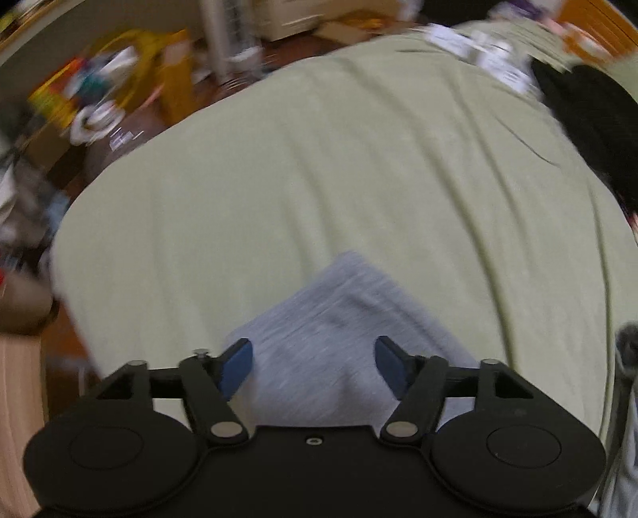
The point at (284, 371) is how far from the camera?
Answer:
0.221 m.
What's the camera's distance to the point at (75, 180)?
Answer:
0.856 m.
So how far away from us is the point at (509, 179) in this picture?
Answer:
0.307 m.
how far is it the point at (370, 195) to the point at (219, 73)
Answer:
1.300 m.
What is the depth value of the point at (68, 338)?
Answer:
0.772 m.
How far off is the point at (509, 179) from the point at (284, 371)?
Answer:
0.348 m.
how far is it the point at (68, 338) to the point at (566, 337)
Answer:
1.284 m.
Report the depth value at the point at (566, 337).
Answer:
0.251 m.
